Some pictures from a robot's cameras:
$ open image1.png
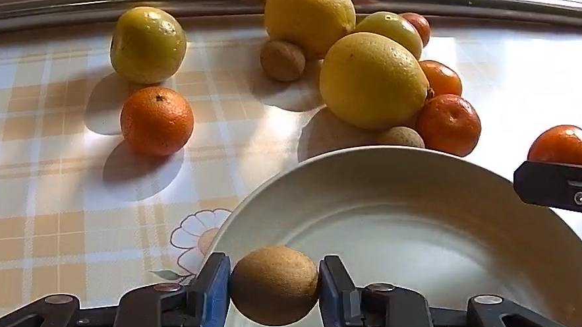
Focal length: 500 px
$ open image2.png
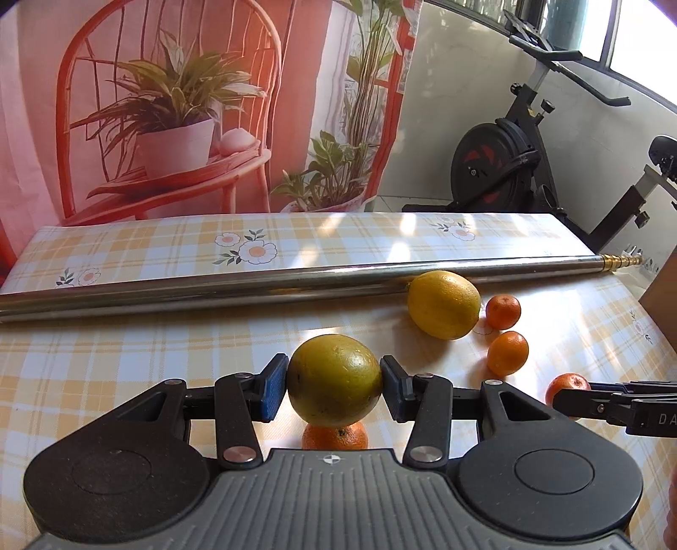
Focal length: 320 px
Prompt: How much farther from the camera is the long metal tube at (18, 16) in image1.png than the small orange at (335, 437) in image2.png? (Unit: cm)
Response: 15.0

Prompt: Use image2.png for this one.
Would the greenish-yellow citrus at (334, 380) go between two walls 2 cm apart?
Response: no

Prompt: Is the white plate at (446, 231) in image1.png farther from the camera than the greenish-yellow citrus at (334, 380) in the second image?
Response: yes

